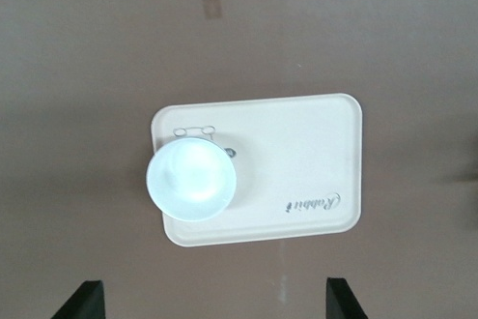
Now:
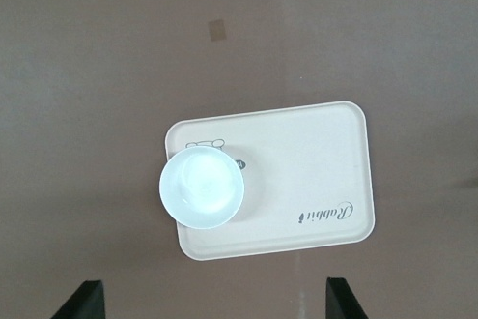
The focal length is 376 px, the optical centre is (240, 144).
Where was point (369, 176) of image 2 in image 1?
[359, 169]
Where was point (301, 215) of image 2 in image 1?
[289, 204]
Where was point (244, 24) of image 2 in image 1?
[243, 2]
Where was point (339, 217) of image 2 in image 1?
[326, 207]
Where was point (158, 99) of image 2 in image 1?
[145, 80]
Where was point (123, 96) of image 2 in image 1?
[105, 75]
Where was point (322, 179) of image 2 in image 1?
[312, 170]
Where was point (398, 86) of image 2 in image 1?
[397, 80]
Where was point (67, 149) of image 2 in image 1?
[42, 130]
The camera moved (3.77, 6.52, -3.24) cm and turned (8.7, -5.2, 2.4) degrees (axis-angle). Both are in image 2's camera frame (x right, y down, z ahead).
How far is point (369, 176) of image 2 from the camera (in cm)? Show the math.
Match in image 1: (359, 169)
Lens distortion: small
Without the rotation = (359, 169) rotated by (-8.7, 5.2, -2.4) degrees = (403, 223)
Parallax in y = 223 − 176 = 47 px
Pixels from centre = 223 − 144 = 79 px
Depth = (focal length × move down − pixels from centre × move ahead) / parallax = (376 × 6.52 − 79 × (-3.24)) / 47 = (2451.52 − (-255.96)) / 47 = 2707.48 / 47 = 57.6 cm
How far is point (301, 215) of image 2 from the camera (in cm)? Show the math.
Match in image 1: (289, 204)
Lens distortion: small
Without the rotation = (289, 204) rotated by (-8.7, 5.2, -2.4) degrees = (331, 263)
Parallax in y = 263 − 215 = 48 px
Pixels from centre = 263 − 144 = 119 px
Depth = (focal length × move down − pixels from centre × move ahead) / parallax = (376 × 6.52 − 119 × (-3.24)) / 48 = (2451.52 − (-385.56)) / 48 = 2837.08 / 48 = 59.1 cm
